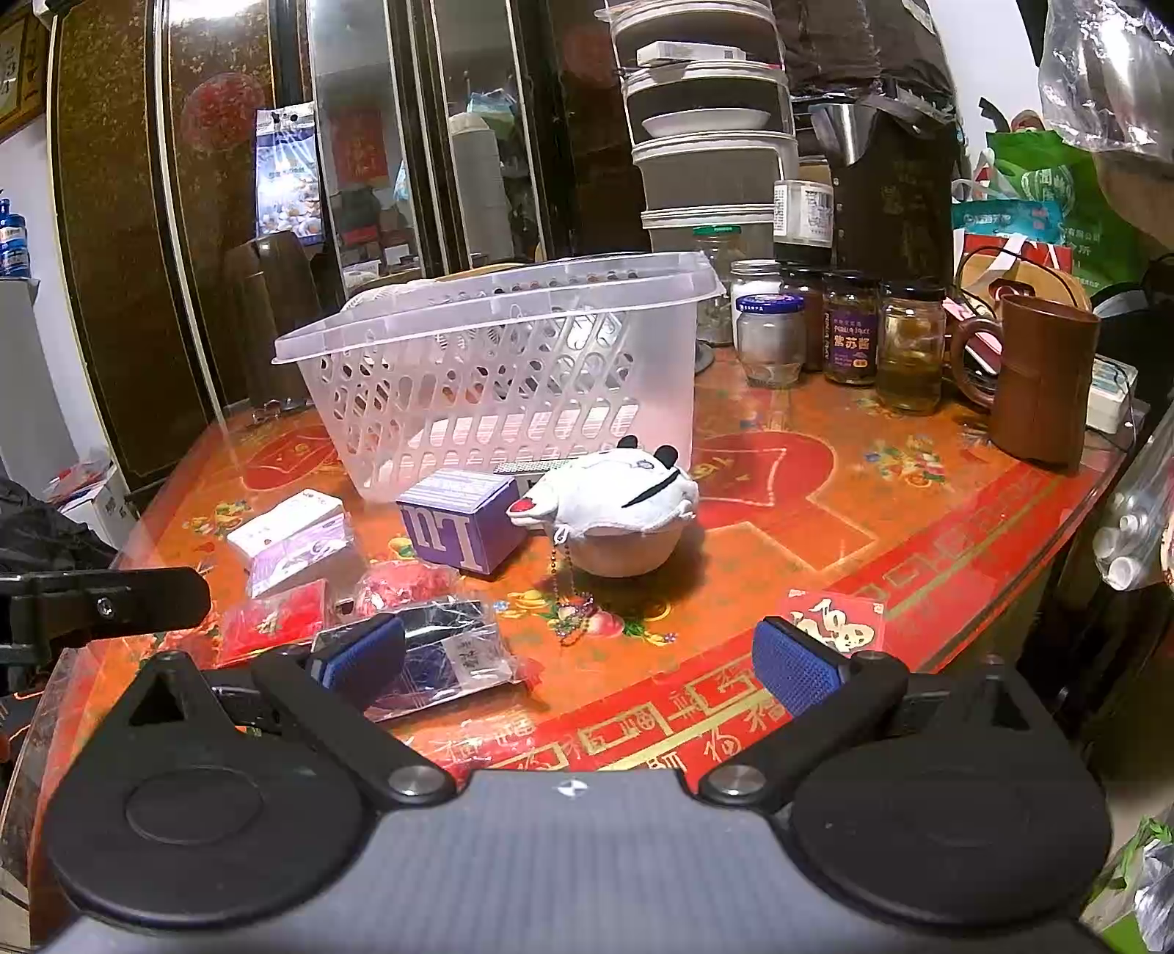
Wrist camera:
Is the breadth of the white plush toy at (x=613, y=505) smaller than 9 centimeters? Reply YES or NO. YES
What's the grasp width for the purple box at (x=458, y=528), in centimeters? 6.8 centimeters
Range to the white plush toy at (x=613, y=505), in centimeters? 22.2 centimeters
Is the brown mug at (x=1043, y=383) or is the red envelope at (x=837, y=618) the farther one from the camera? the brown mug
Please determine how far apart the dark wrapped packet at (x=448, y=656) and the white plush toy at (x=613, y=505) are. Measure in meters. 0.088 meters
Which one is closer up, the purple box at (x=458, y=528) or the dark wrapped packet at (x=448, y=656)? the dark wrapped packet
